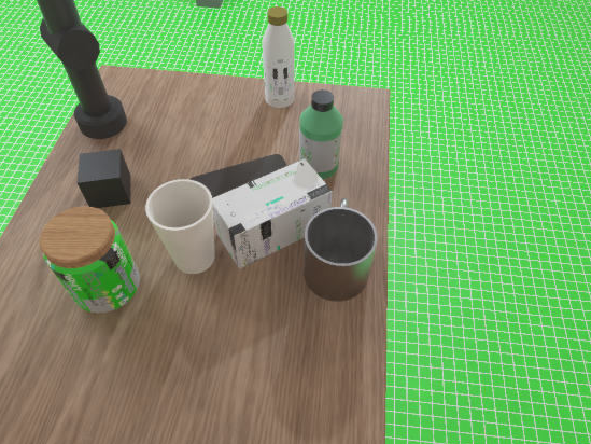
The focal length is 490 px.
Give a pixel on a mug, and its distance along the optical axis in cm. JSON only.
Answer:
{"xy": [341, 246], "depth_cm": 66.2}

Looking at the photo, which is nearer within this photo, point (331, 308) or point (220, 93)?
point (331, 308)

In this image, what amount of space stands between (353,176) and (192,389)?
381 mm

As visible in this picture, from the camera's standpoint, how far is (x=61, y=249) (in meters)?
0.525

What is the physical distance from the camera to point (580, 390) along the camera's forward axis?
133.4cm

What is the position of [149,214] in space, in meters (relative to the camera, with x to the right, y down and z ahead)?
(-0.165, -0.008, 0.559)

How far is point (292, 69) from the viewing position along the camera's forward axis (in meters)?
0.795

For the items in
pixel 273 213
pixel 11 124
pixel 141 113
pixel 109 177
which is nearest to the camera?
pixel 273 213

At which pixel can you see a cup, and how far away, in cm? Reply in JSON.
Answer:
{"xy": [181, 212], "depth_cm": 62.6}

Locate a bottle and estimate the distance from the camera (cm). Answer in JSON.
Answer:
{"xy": [279, 59], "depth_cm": 76.7}

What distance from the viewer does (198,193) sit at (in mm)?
598

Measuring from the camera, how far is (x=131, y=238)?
67.4 centimetres

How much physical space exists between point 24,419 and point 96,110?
0.447m

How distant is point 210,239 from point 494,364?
1.093 m

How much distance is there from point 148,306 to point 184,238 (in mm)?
113

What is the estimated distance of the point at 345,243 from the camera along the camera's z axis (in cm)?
65.4

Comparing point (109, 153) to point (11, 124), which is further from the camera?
point (11, 124)

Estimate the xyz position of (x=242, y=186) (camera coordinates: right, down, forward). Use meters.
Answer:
(-0.067, -0.045, 0.634)

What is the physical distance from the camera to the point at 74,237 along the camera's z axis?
53.5cm

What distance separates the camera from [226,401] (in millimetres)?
541

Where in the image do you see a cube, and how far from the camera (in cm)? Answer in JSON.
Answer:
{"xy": [104, 178], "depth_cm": 66.7}
